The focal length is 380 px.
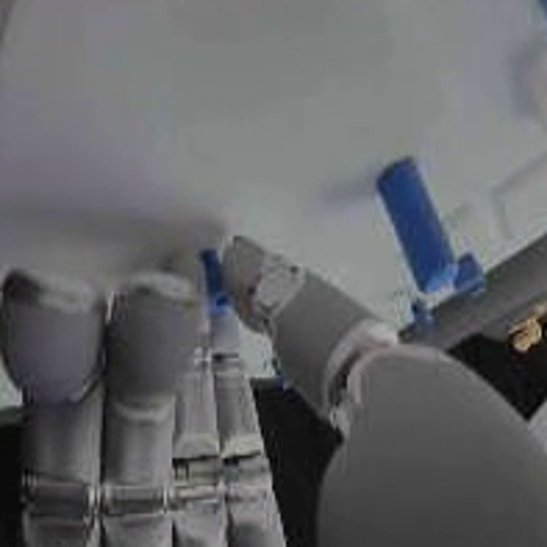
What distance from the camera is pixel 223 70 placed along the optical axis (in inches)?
3.56

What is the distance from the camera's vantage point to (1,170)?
0.08 metres

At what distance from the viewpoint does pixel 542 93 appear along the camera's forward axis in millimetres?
138

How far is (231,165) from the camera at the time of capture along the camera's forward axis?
0.12 m

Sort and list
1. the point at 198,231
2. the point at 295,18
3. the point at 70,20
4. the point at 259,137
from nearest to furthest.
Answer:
the point at 70,20 → the point at 295,18 → the point at 259,137 → the point at 198,231

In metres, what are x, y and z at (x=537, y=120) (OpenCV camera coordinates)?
(0.123, -0.067, 0.152)

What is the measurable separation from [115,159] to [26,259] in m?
0.04

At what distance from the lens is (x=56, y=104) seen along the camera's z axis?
7.6 centimetres

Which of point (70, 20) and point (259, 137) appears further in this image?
point (259, 137)

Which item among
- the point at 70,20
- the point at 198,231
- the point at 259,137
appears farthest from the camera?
the point at 198,231

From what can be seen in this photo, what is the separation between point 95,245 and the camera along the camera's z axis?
11.6 cm

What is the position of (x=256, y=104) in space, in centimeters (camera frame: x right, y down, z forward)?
(-0.5, -3.8, 10.3)

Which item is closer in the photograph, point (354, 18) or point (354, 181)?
point (354, 18)

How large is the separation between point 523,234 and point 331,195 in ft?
0.75

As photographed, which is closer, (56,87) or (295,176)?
(56,87)

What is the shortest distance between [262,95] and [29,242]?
0.07 meters

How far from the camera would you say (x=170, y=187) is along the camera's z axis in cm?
11.2

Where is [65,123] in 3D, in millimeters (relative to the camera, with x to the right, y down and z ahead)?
(-48, -31, 81)

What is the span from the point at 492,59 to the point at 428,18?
3.8 centimetres

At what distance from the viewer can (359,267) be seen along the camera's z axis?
22.0 cm

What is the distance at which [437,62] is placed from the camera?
11.2 centimetres

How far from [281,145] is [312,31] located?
3.3 cm

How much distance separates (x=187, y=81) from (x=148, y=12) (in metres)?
0.02
